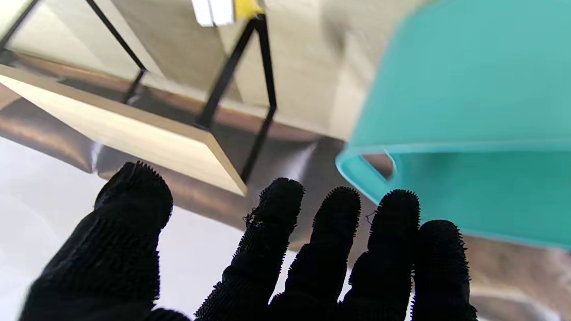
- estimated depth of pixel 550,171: 248 millimeters
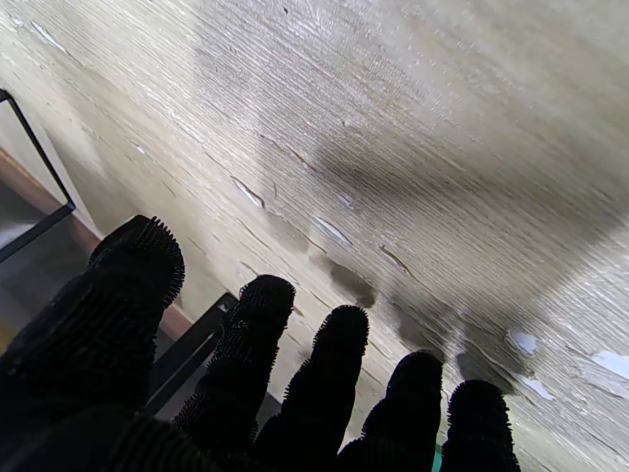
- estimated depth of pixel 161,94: 149 millimeters
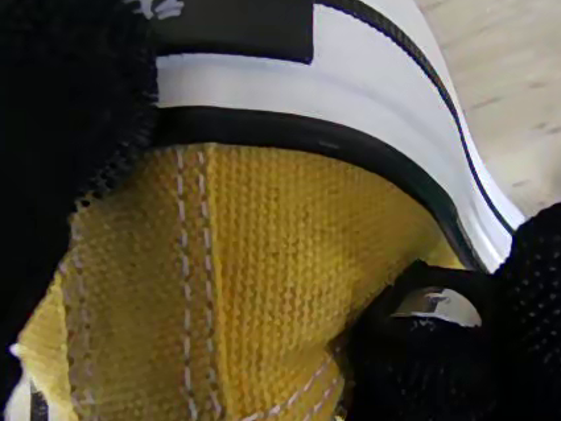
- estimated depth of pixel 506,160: 325 millimeters
